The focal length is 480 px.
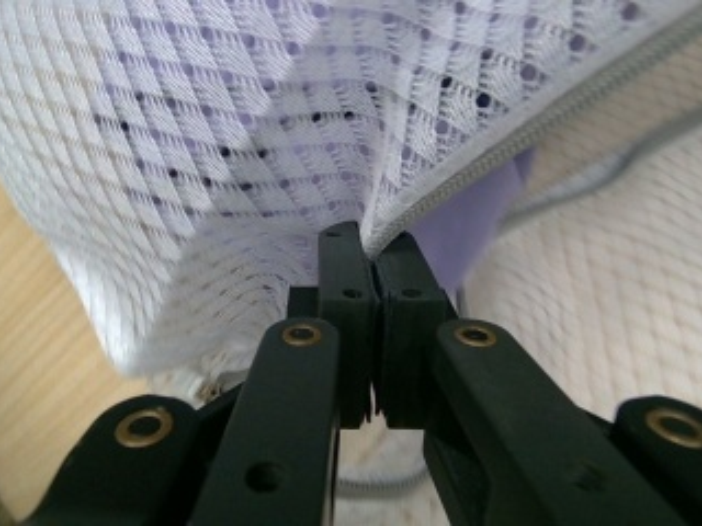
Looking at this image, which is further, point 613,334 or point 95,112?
point 613,334

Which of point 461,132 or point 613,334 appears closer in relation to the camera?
point 461,132

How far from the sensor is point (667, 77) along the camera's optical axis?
18.0 cm

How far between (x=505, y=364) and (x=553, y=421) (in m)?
0.01

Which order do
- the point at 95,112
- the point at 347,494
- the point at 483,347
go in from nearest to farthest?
the point at 483,347 < the point at 95,112 < the point at 347,494

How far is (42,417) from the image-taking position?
16.0 cm

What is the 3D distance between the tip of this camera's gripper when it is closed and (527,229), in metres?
0.08

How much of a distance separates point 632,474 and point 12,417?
0.19 metres

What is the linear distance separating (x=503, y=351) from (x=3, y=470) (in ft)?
0.57

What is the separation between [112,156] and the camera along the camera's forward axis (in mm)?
93

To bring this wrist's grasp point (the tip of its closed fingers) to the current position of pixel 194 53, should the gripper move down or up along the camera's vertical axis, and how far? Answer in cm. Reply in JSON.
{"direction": "up", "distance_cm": 4.0}

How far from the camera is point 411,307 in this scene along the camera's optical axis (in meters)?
0.08

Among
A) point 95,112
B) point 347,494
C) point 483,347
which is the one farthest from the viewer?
point 347,494

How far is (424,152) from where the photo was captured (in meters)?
0.09

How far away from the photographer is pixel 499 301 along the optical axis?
0.16 metres

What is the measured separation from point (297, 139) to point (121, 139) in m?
0.03

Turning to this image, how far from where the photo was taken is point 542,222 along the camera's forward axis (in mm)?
165

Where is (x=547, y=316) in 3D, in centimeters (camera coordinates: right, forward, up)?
(6.2, 15.3, -1.7)

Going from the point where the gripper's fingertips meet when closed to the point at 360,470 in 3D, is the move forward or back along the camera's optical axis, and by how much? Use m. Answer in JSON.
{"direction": "forward", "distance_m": 0.027}

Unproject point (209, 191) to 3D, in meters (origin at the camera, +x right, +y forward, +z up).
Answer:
(-0.028, 0.093, 0.014)

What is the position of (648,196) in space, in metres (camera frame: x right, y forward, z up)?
(0.100, 0.164, 0.023)

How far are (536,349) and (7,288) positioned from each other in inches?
7.79

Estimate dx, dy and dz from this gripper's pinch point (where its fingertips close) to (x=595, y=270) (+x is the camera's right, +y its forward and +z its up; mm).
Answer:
(74, 45, 0)

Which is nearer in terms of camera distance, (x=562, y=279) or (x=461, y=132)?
(x=461, y=132)

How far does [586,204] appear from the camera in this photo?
16.6cm

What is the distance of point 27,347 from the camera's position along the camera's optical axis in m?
0.17

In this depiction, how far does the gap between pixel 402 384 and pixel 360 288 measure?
0.02m
